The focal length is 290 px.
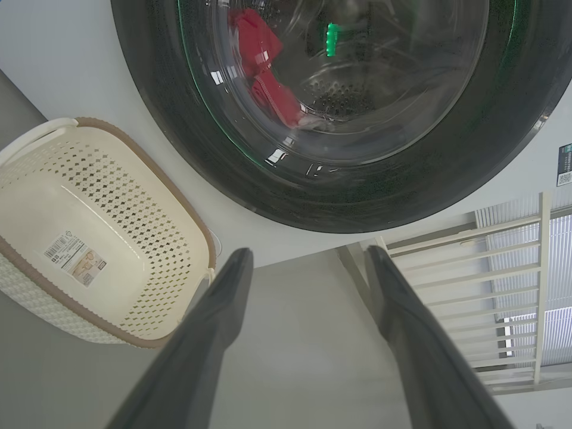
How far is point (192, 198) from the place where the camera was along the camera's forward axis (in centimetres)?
52.0

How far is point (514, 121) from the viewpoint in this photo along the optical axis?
1.012 ft

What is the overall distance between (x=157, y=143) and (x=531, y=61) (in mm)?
488

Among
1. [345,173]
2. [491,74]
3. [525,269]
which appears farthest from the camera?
[525,269]

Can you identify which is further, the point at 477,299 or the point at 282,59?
the point at 477,299

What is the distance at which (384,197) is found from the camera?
1.318ft

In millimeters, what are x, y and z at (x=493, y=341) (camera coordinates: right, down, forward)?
(1579, 965, 2023)

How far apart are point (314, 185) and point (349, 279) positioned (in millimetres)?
1421

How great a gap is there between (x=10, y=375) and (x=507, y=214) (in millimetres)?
1866

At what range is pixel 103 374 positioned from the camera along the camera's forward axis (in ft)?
1.453

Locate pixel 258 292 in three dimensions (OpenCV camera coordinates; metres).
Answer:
(-0.082, 0.239, 0.880)

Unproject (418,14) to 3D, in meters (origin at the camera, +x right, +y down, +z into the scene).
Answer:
(0.163, -0.247, 0.350)

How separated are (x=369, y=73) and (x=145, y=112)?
1.071ft

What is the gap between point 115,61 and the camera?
1.306 feet

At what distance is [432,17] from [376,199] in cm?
23.3

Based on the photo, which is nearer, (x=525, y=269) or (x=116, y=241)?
(x=116, y=241)

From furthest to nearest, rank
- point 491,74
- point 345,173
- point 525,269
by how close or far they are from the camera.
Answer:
1. point 525,269
2. point 345,173
3. point 491,74

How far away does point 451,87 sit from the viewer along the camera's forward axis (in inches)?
13.61

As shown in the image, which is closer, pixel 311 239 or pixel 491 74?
pixel 491 74

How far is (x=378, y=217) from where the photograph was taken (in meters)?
0.415

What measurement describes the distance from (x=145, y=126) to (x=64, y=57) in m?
0.127

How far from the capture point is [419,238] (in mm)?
1742

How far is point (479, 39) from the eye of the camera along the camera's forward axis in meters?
0.301
